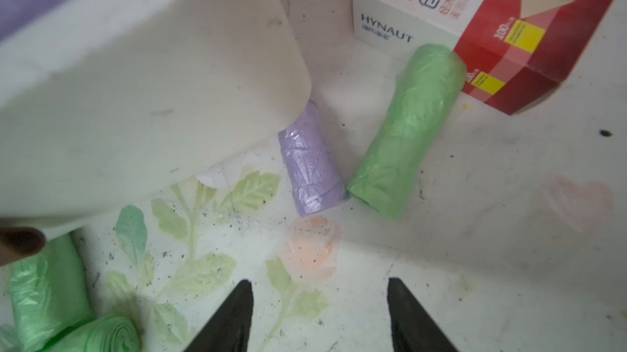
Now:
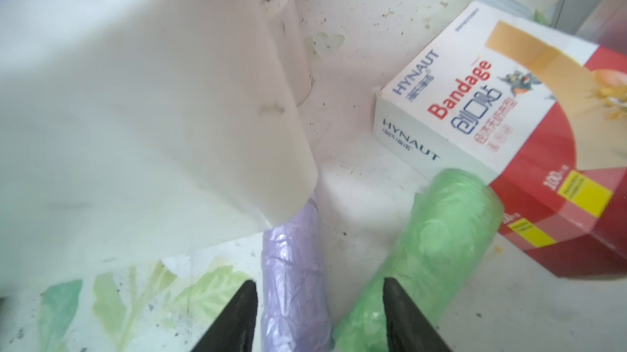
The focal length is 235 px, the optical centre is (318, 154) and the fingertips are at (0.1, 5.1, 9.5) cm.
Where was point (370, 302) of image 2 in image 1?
[369, 160]
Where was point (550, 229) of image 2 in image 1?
[500, 74]
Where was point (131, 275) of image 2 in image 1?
[179, 197]
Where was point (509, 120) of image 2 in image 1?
out of view
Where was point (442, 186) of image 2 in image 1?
[416, 62]
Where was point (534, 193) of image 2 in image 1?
[486, 46]
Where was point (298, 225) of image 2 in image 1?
[305, 120]
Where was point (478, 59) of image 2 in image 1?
out of view
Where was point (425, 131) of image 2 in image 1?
[398, 14]
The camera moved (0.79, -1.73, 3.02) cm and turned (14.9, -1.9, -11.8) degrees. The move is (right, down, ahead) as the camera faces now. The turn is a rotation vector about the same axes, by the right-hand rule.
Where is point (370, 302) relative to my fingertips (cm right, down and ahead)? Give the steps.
In image 1: (369, 160)
Lens distortion: small, but non-square pixels can throw off triangulation
Depth ≈ 11.0 cm
Right of the camera ≈ 2.4 cm
Down from the camera ≈ 6.5 cm
From the fingertips = (right, down, depth) - fingertips = (2.4, 6.5, 11.0) - (0.1, 5.1, 9.5) = (2.3, 1.4, 1.5) cm
Between the fingers? no
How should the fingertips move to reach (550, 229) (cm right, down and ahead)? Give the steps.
In image 1: (500, 74)
Lens distortion: small, but non-square pixels can throw off triangulation
Depth ≈ 10.7 cm
Right of the camera ≈ 10.6 cm
Down from the camera ≈ 3.2 cm
From the fingertips = (right, down, depth) - fingertips = (10.6, 3.2, 10.7) - (0.1, 5.1, 9.5) = (10.5, -1.9, 1.2) cm
Between the fingers? no
